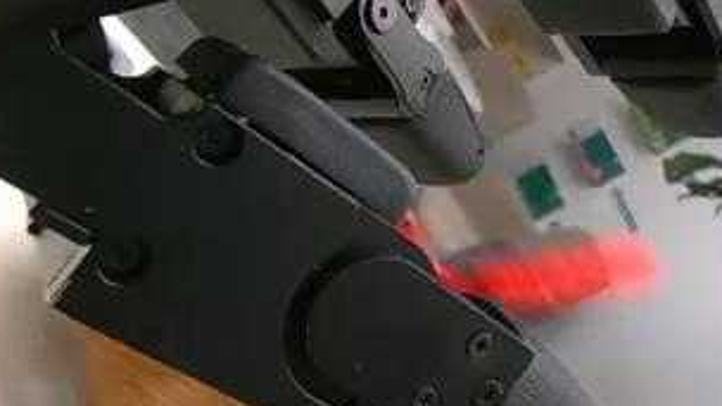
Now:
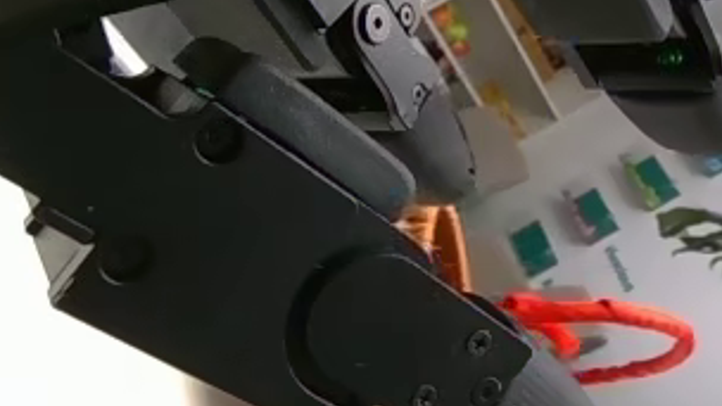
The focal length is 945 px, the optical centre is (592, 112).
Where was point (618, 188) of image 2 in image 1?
[625, 131]
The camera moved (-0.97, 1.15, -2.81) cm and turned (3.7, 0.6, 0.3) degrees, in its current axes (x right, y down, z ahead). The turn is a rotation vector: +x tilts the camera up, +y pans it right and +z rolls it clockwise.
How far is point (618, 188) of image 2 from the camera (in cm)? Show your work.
In image 1: (625, 131)
Lens distortion: small
Corrected for the turn = (625, 131) rotated by (-3.7, -0.6, -0.3) degrees = (615, 192)
Parallax in y = 192 − 188 = 4 px, too small to triangulate
Estimated depth ≈ 384.8 cm
